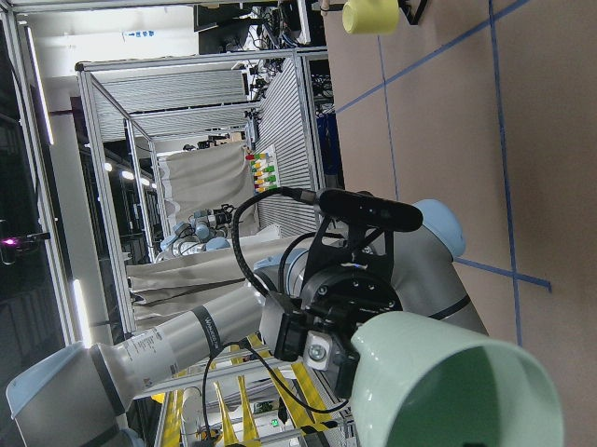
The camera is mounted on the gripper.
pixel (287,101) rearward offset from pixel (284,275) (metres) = 1.87
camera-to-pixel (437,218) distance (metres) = 0.42
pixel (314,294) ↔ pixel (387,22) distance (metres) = 0.65
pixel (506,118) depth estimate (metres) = 0.67
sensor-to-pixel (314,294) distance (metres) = 0.31
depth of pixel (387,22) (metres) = 0.79
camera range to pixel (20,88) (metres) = 1.25
